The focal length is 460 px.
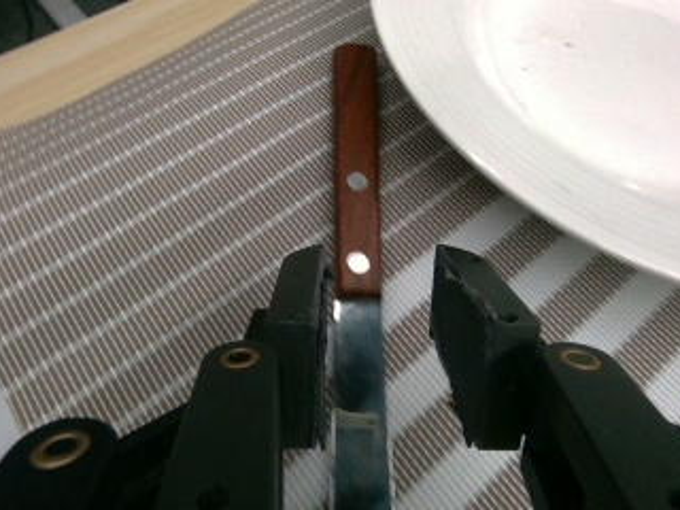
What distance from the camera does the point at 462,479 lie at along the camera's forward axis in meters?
0.115

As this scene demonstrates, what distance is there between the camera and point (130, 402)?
120 mm

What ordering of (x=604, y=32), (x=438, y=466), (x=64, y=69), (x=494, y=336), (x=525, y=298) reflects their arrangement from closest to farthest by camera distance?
(x=494, y=336)
(x=438, y=466)
(x=525, y=298)
(x=604, y=32)
(x=64, y=69)

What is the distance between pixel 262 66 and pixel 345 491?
0.480 feet

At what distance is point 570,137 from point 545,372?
0.115 m

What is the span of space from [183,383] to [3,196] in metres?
0.089

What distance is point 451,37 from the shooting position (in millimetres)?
142

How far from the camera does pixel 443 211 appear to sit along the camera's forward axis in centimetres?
14.8

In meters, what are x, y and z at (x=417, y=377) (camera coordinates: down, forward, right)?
(0.033, 0.125, 0.021)

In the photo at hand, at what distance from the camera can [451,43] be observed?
0.140 m

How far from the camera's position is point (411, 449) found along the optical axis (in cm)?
11.7

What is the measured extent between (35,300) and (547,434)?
0.133m

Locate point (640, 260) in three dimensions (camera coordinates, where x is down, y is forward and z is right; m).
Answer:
(0.001, 0.102, 0.067)

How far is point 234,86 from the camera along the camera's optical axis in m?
0.169

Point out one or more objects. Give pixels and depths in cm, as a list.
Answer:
- knife (358, 213): 13.8 cm

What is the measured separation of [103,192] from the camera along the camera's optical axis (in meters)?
0.147

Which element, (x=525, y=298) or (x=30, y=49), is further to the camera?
(x=30, y=49)

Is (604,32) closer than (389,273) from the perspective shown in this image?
No
